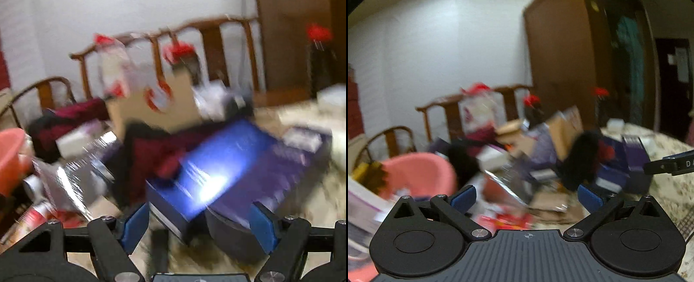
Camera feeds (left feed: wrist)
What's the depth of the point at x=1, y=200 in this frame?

~30.0 centimetres

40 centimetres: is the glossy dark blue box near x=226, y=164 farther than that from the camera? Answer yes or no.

No

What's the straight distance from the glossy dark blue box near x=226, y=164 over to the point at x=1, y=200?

~33.1 centimetres

